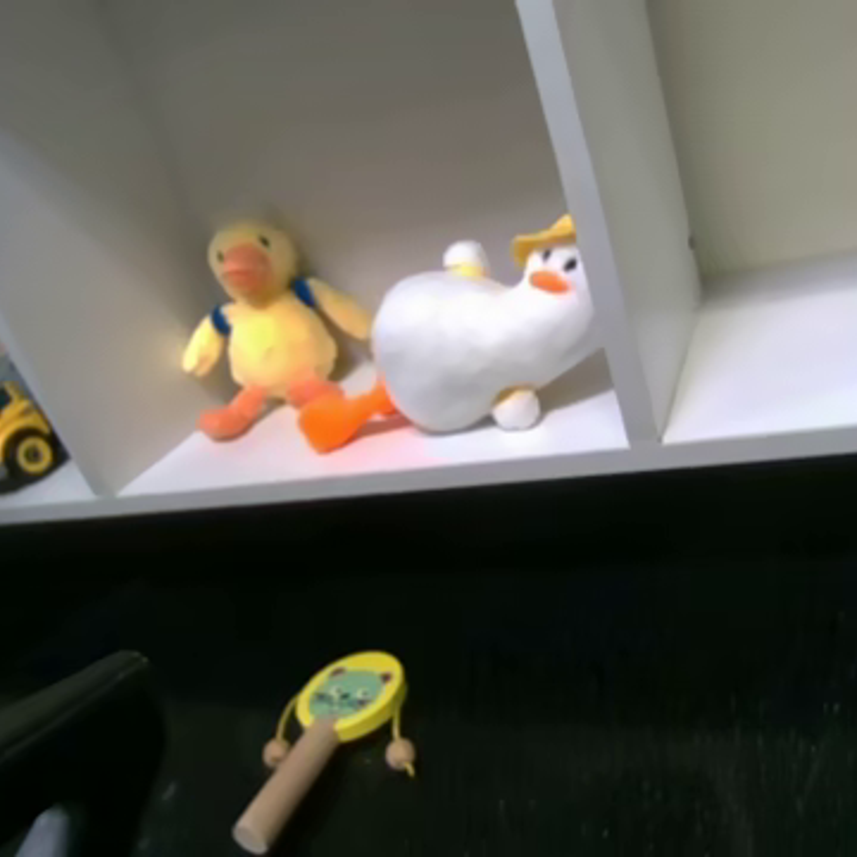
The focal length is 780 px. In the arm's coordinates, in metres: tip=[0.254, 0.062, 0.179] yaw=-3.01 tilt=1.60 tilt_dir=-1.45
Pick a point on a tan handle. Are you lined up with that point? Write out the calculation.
Tan handle: at (296, 772)
Where the gripper would land if it went straight down: below the image
Error right in the image: about -0.147 m
Error up in the image: about 0.141 m
Image right, in the arm's axes = (cos(yaw), sin(yaw)) = (cos(-3.01), sin(-3.01)) = (-0.991, -0.131)
Image up, in the arm's axes = (-sin(yaw), cos(yaw)) = (0.131, -0.991)
Move = error right * image right + error up * image up = -0.147 * (-0.991, -0.131) + 0.141 * (0.131, -0.991) = (0.164, -0.120) m
New position = tip + move = (0.254, 0.062) + (0.164, -0.120) = (0.418, -0.058) m
Distance to move = sqrt(0.164^2 + (-0.120)^2) = 0.203 m
Lined up (within 0.02 m)? 0.203 >= 0.02, so no
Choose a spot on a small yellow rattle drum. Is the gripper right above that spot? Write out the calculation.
Small yellow rattle drum: at (351, 701)
Where the gripper would land if it went straight down: below the image
Error right in the image: about -0.132 m
Error up in the image: about 0.177 m
Image right, in the arm's axes = (cos(yaw), sin(yaw)) = (cos(-3.01), sin(-3.01)) = (-0.991, -0.131)
Image up, in the arm's axes = (-sin(yaw), cos(yaw)) = (0.131, -0.991)
Move = error right * image right + error up * image up = -0.132 * (-0.991, -0.131) + 0.177 * (0.131, -0.991) = (0.154, -0.158) m
New position = tip + move = (0.254, 0.062) + (0.154, -0.158) = (0.408, -0.096) m
Distance to move = sqrt(0.154^2 + (-0.158)^2) = 0.221 m
Lined up (within 0.02 m)? 0.221 >= 0.02, so no
